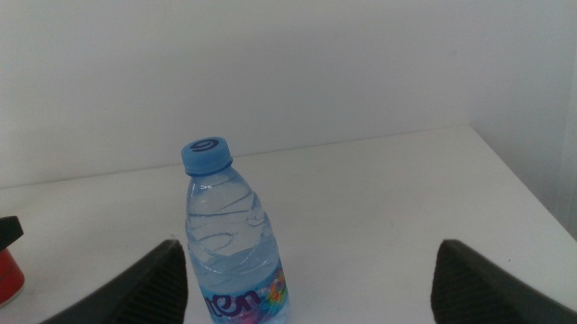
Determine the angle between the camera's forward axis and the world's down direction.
roughly 65 deg
